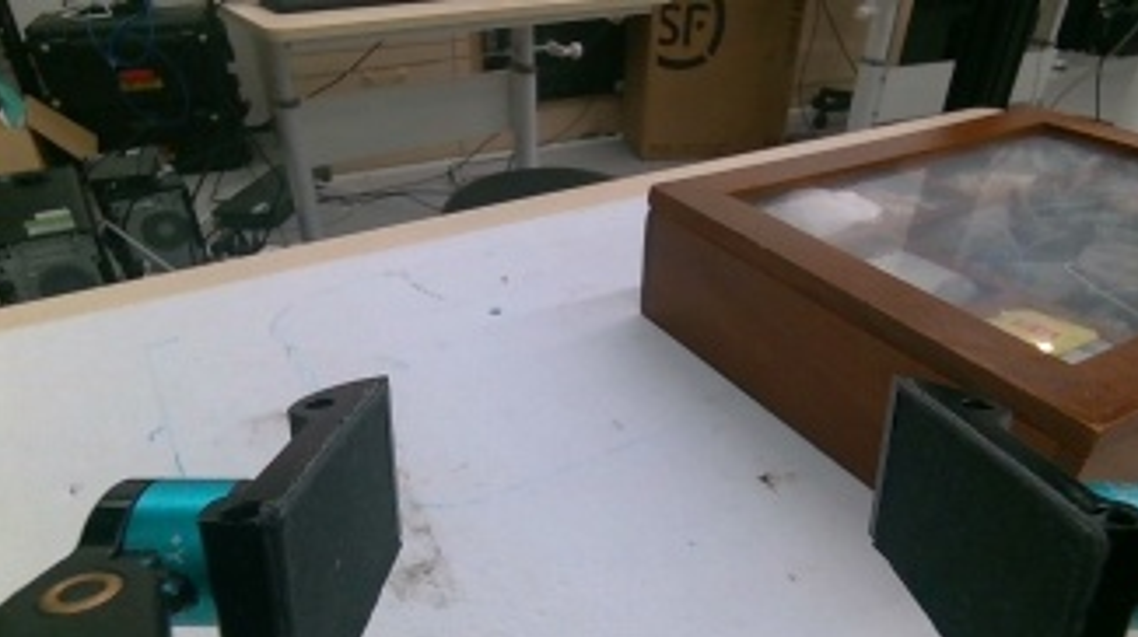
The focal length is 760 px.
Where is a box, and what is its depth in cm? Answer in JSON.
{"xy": [712, 50], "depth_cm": 251.2}
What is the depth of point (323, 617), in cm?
8.1
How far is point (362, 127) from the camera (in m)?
1.717
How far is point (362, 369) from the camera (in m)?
0.311
